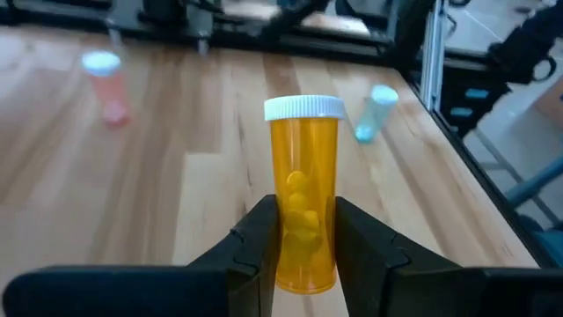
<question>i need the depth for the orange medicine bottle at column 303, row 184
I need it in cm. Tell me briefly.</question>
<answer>Estimated at 8.9 cm.</answer>
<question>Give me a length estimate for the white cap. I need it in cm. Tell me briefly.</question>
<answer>around 2.6 cm</answer>
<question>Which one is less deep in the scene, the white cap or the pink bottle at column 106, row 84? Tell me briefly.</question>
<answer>The white cap, by the look of it.</answer>
